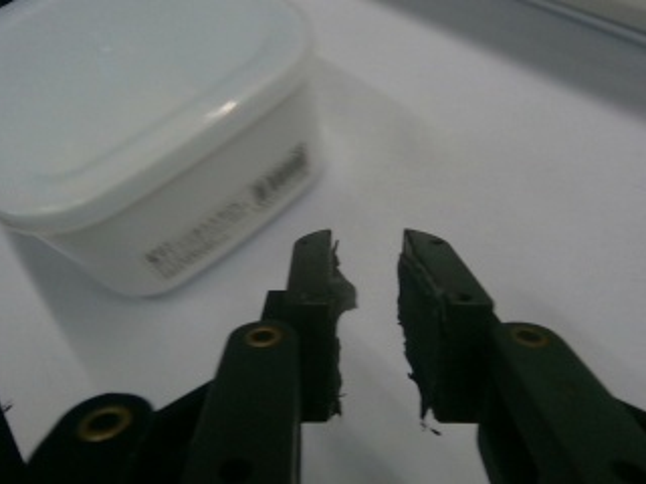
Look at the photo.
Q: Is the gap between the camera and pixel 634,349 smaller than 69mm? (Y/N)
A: N
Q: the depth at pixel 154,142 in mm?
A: 130mm
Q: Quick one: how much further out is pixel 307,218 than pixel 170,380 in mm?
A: 27mm
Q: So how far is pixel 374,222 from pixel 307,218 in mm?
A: 27mm
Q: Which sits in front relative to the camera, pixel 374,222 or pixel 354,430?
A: pixel 354,430
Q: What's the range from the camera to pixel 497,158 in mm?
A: 180mm
